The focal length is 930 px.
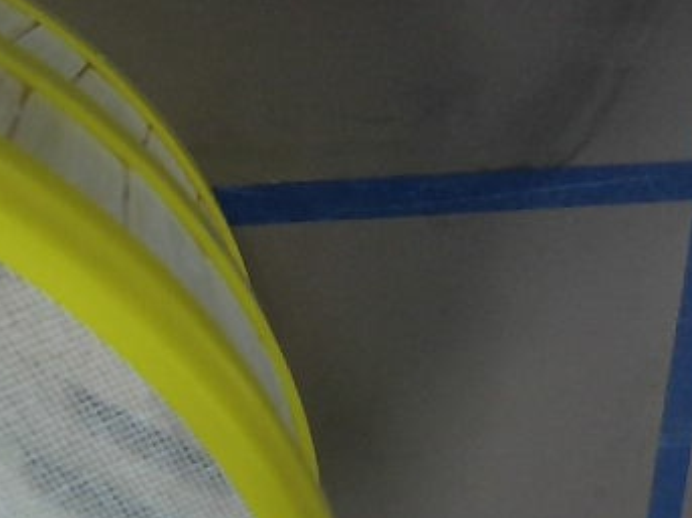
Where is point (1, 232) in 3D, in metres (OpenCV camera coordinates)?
(-0.037, -0.003, 0.098)

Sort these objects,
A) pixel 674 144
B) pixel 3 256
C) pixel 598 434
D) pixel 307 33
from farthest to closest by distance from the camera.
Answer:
pixel 598 434 > pixel 674 144 > pixel 307 33 > pixel 3 256

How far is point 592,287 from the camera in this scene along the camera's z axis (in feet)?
0.79

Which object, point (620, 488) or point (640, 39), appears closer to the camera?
point (640, 39)

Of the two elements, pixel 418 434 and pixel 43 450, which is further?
pixel 418 434

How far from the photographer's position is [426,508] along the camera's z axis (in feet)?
0.84

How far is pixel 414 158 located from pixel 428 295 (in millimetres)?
35

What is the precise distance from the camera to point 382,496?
0.829 feet

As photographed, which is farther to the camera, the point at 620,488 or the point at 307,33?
the point at 620,488

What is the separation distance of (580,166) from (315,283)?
0.226 feet

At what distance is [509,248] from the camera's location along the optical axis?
0.23 metres

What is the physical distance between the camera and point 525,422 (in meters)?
0.25

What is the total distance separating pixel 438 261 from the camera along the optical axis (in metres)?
0.23

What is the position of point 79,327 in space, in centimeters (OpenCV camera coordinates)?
(-4.9, 1.3, 16.8)

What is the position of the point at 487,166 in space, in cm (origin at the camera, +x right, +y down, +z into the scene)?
(3.3, -2.2, 22.6)

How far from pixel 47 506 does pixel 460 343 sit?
110 millimetres

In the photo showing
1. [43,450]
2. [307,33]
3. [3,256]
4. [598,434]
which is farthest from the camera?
[598,434]

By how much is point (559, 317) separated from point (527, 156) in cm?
4.4

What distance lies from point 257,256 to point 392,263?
0.03 m

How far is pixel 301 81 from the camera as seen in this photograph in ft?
0.70

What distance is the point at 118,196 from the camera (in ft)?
0.38

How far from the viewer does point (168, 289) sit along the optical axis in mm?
110

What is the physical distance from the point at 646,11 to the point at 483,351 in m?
0.09
